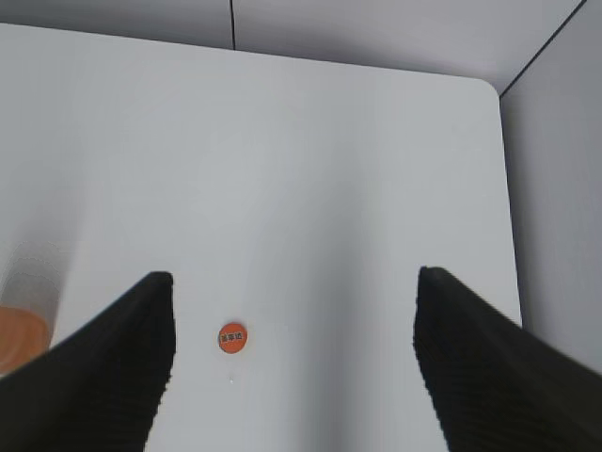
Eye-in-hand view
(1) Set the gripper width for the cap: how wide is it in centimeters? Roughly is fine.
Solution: Something like 3 cm.
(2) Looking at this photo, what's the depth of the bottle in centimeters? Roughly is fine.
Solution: The camera is 43 cm from the bottle.
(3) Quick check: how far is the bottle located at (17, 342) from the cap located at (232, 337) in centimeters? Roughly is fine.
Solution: Approximately 20 cm.
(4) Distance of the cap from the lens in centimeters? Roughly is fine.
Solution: I'd say 49 cm.
